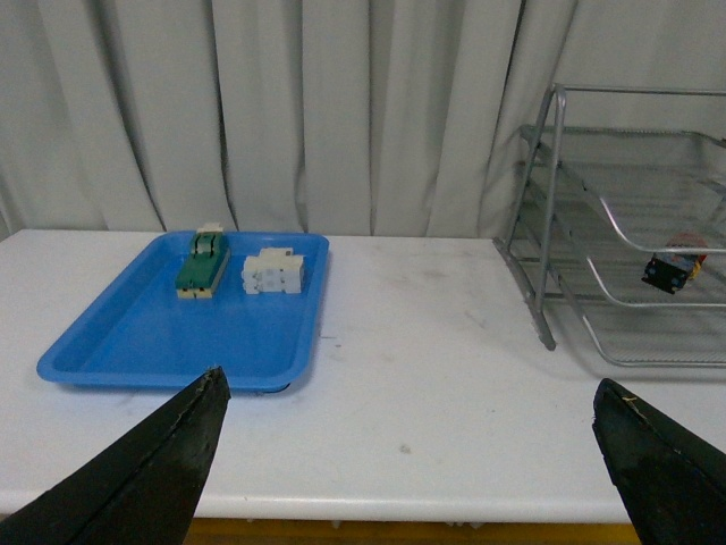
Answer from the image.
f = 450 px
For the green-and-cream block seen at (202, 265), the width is 0.053 metres.
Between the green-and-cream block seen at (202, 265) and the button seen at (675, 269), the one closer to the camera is the button.
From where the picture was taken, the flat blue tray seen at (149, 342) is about 0.516 metres away.
